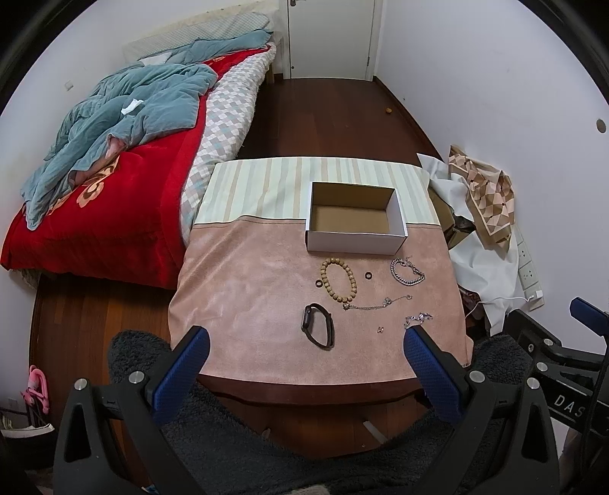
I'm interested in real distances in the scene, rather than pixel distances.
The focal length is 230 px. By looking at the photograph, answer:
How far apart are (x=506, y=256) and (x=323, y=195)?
31.78 inches

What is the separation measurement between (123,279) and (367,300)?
79.6cm

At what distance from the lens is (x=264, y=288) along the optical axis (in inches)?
16.62

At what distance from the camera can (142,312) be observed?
0.825 m

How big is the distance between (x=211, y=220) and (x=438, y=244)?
20.29 inches

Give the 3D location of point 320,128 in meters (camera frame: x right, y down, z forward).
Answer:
(0.095, -0.885, 1.408)

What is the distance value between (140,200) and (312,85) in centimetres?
207.9

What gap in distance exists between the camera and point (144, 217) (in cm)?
46.1

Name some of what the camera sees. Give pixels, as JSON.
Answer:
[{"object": "black band", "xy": [318, 325]}]

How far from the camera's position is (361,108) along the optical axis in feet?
5.146

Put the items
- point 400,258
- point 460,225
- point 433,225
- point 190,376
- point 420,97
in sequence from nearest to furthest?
point 190,376 → point 400,258 → point 433,225 → point 460,225 → point 420,97

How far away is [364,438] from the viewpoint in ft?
2.067

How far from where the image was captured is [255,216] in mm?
483

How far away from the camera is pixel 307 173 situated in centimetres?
55.7

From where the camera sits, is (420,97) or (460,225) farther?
(420,97)

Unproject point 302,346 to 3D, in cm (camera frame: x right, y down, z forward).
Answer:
(-0.7, 14.8, 37.5)

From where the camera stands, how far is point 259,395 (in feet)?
1.103

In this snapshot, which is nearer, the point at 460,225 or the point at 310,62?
the point at 460,225
